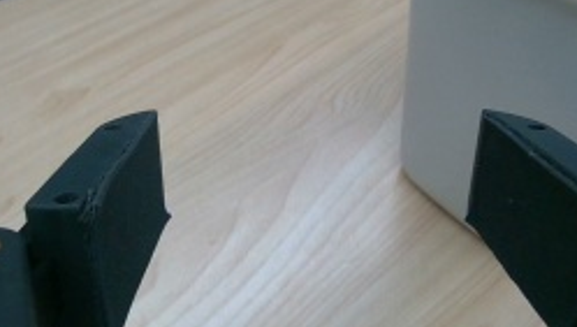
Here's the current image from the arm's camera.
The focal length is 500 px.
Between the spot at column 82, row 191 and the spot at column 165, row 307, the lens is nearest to the spot at column 82, row 191.
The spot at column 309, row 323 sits 239 mm from the camera.
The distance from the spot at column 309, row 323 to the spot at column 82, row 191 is 185 mm.
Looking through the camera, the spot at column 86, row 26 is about 412 mm away.
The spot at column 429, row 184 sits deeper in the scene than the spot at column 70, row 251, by 199 mm.
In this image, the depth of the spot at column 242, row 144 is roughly 315 mm.
